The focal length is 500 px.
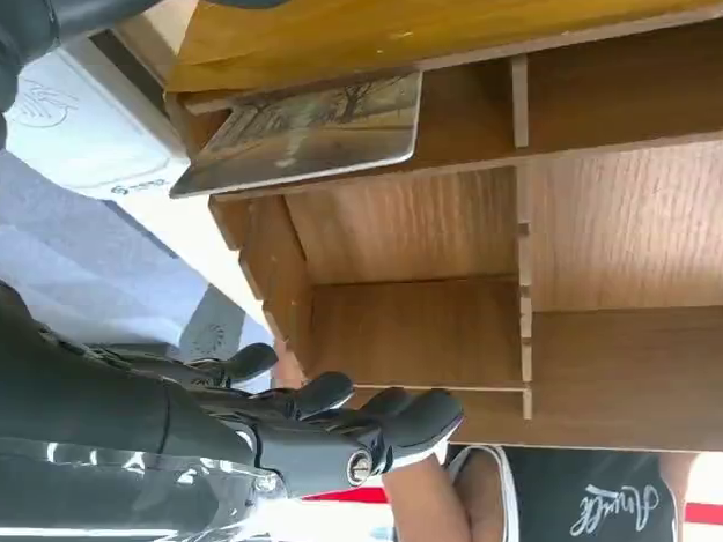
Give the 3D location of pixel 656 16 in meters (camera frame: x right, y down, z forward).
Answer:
(0.067, -0.058, 0.117)

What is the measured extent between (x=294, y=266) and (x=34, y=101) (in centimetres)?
13.1

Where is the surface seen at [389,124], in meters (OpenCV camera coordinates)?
(0.006, -0.032, 0.110)

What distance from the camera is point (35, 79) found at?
0.629 feet

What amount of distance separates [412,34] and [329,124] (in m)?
0.04

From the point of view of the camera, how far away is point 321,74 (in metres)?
0.14

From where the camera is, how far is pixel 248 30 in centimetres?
14.8

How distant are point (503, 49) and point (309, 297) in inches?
6.09

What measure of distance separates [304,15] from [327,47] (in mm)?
16

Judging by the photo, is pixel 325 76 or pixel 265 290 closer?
pixel 325 76

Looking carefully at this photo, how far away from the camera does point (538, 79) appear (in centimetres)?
15.6

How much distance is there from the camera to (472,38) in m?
0.13

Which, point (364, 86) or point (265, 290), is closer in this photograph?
point (364, 86)

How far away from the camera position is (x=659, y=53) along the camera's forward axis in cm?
14.9

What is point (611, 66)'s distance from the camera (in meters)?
0.15

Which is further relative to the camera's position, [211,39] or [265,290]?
[265,290]

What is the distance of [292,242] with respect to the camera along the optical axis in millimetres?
233

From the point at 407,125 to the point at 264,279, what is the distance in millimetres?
112

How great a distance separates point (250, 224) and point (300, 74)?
0.234 ft

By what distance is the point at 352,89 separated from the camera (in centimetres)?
13.3

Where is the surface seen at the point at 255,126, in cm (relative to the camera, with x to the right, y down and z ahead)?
(-2.8, -3.8, 12.9)
